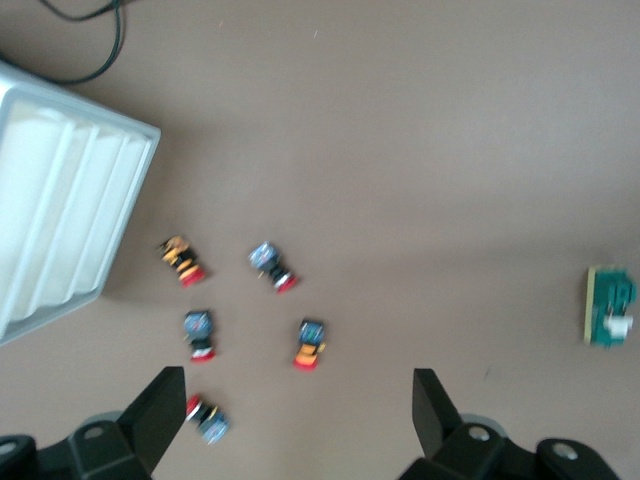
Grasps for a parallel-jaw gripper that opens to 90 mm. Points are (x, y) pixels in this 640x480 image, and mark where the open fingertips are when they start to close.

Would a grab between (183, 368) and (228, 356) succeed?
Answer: No

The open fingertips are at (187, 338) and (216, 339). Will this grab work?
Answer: Yes

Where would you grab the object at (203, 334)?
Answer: [[185, 336], [218, 333]]

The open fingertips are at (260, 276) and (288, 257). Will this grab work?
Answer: Yes

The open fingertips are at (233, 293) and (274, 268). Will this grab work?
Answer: No

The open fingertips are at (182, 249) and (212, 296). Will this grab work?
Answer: No

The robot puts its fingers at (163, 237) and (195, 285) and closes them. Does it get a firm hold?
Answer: Yes

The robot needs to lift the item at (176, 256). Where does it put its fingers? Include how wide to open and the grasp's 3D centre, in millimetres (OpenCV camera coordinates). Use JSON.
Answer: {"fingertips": [[169, 234], [202, 281]], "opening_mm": 90, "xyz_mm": [-216, 22, 610]}

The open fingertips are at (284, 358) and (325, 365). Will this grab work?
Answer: Yes

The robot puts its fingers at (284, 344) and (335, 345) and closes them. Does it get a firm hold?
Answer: Yes

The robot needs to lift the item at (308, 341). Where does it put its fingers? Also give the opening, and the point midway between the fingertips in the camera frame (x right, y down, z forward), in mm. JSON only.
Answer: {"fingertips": [[293, 340], [328, 347]], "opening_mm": 59, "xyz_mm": [-20, 162, 631]}

